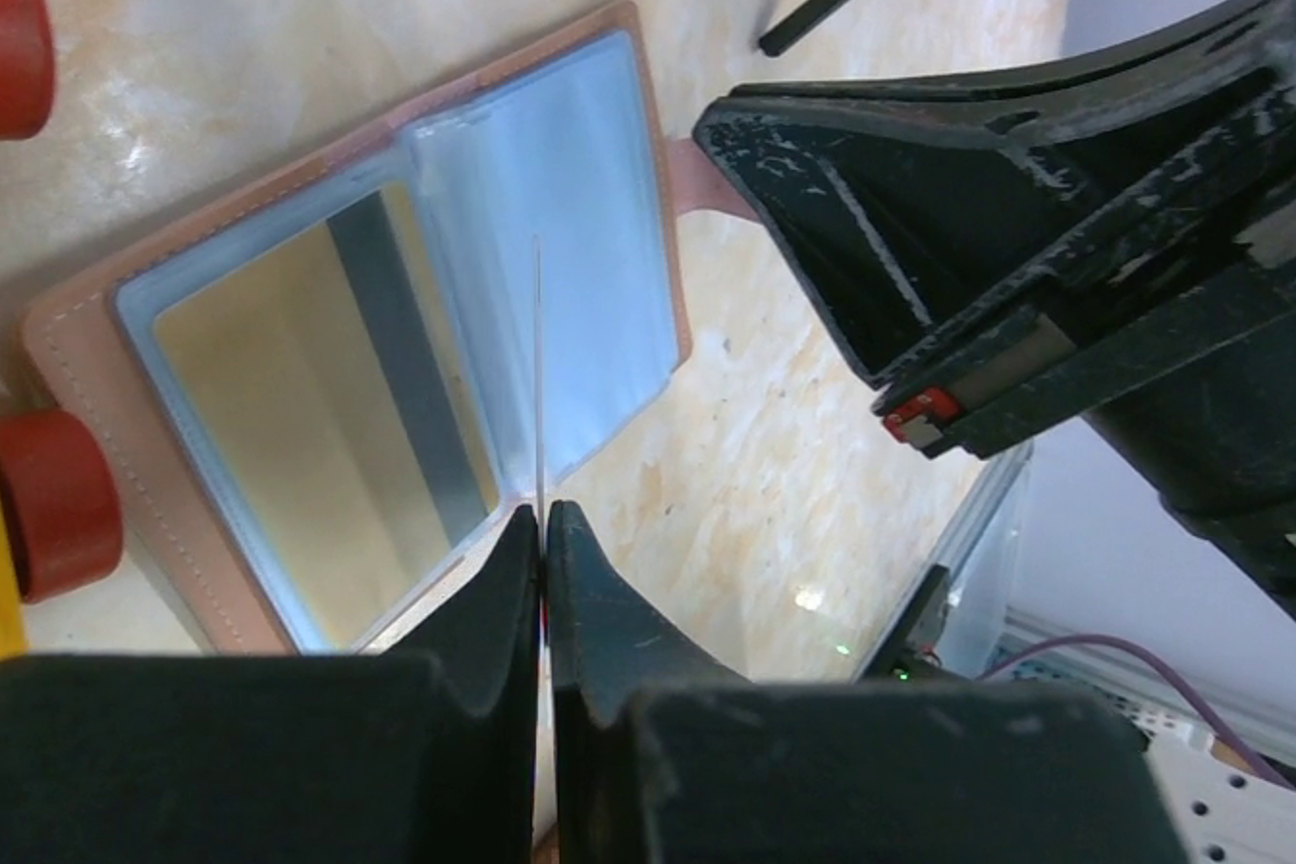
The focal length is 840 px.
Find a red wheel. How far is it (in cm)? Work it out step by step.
Pixel: (62, 508)
Endpoints: (39, 412), (78, 587)
Size in pixels = √((78 − 39)² + (587 − 412)²) = 179 px
Real size ≈ 2.5 cm
Distance = focal length × real size / size in pixels = 840 × 2.5 / 179 = 11.7 cm
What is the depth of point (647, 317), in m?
0.227
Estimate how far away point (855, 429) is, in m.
0.404
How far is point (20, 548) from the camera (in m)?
0.108
